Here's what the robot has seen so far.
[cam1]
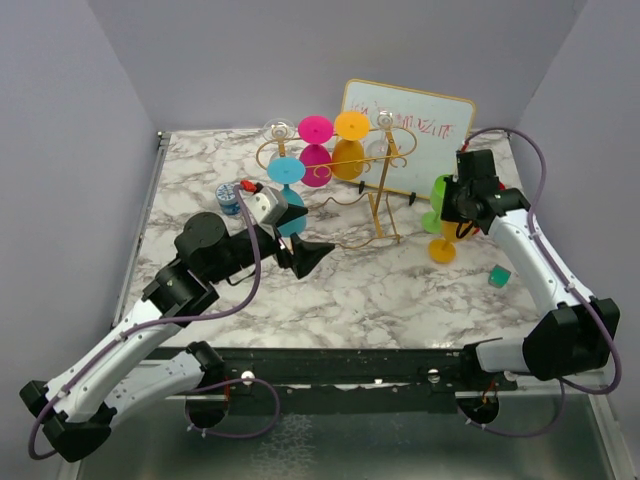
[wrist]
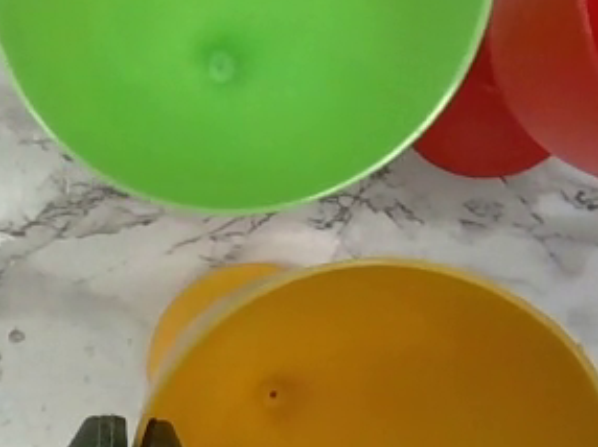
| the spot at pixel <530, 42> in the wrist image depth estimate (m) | 0.171 |
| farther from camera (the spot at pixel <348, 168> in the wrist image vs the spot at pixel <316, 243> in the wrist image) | spot at pixel <316, 243> in the wrist image |
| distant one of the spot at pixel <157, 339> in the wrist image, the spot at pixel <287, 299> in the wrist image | spot at pixel <157, 339> in the wrist image |
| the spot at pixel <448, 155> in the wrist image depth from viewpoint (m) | 0.305 |
